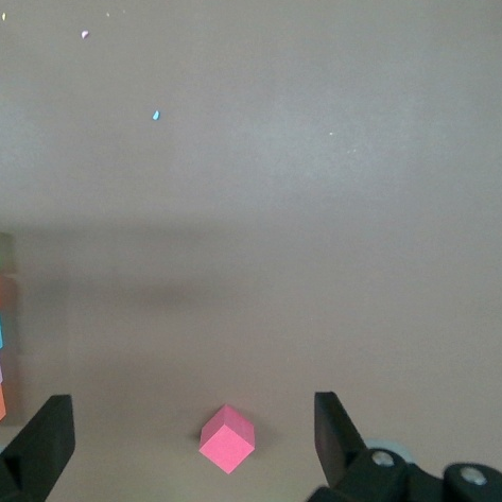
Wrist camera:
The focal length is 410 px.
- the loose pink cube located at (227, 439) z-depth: 0.600m
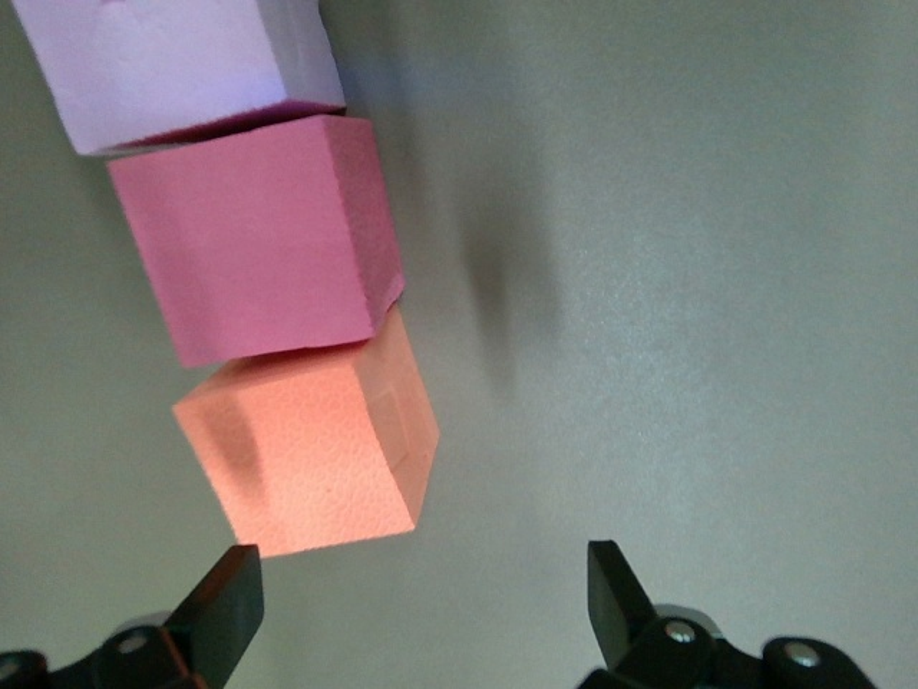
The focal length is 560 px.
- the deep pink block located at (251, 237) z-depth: 0.145m
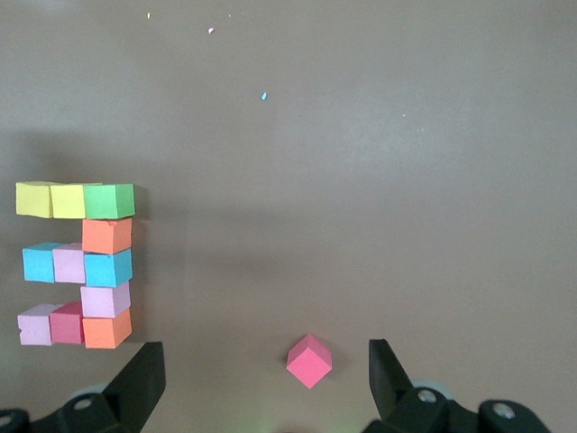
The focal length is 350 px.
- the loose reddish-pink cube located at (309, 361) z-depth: 0.630m
